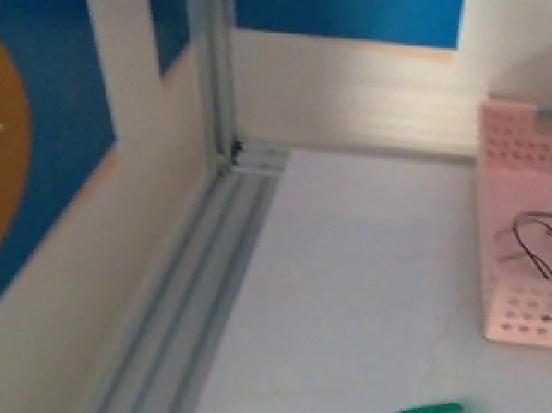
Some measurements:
Give the depth of the aluminium rail at (x=156, y=383) relative to the camera.
a. 554 millimetres b. 311 millimetres
Answer:
a
For this image, determine the depth of the surface at (x=165, y=410).
a. 531 millimetres b. 337 millimetres
Answer:
a
What depth would a depth sensor at the camera report for the surface at (x=357, y=59)?
a. 336 millimetres b. 763 millimetres c. 506 millimetres
Answer:
b
Report the depth value at the surface at (x=300, y=355).
a. 560 millimetres b. 303 millimetres
Answer:
a
Please tell me the depth of the surface at (x=319, y=317) as seen from the camera.
a. 1126 millimetres b. 593 millimetres c. 312 millimetres d. 2141 millimetres
Answer:
b
What's the distance from my viewpoint to the surface at (x=549, y=338)?
a. 542 millimetres b. 303 millimetres
Answer:
a
